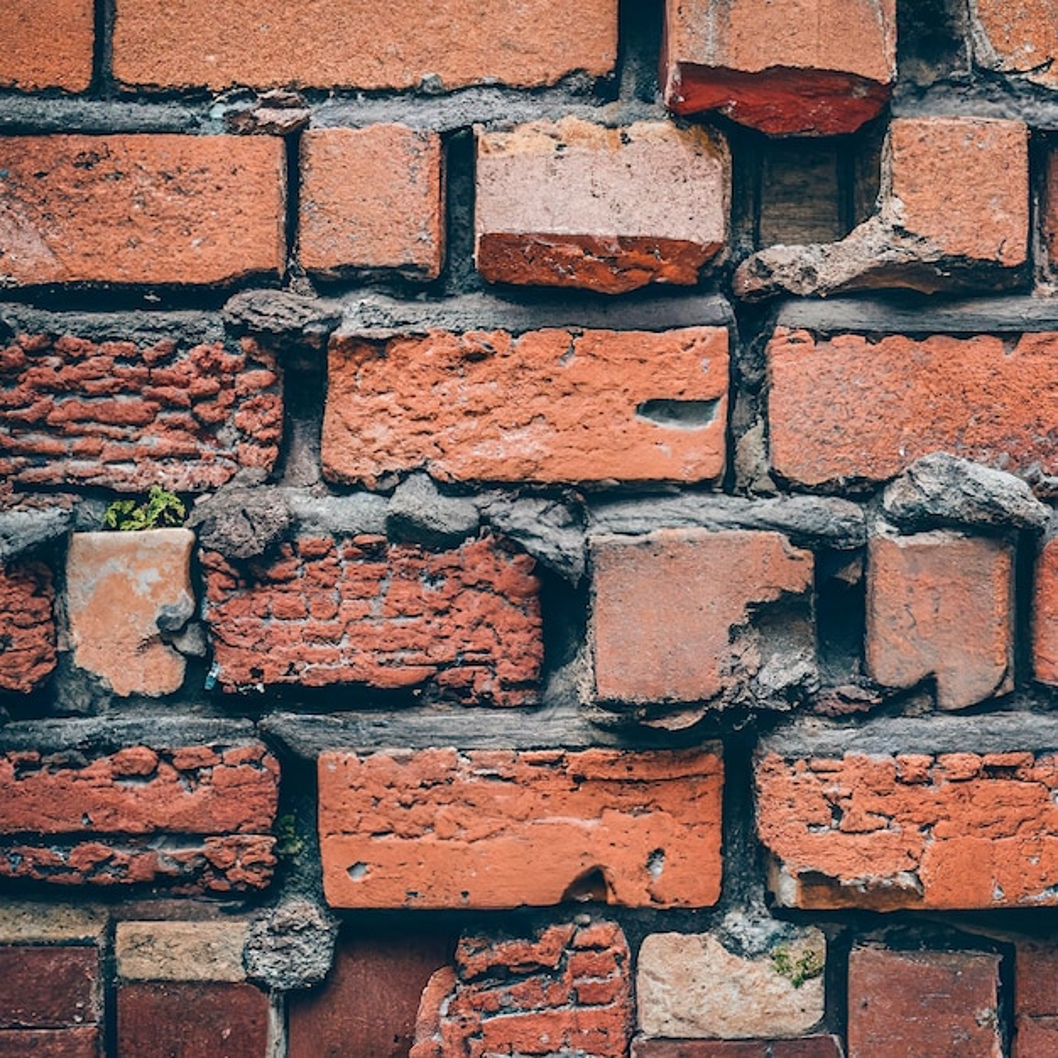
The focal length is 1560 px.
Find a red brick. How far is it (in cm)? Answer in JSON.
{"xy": [519, 825], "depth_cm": 90.6}
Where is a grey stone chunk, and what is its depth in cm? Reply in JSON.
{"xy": [960, 497], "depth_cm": 88.2}
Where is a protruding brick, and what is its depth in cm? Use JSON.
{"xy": [529, 404], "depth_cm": 90.1}
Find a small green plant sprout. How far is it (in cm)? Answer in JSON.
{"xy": [146, 512], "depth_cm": 92.0}
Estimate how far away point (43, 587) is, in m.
0.913
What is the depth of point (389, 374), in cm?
90.6
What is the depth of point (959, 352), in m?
0.908
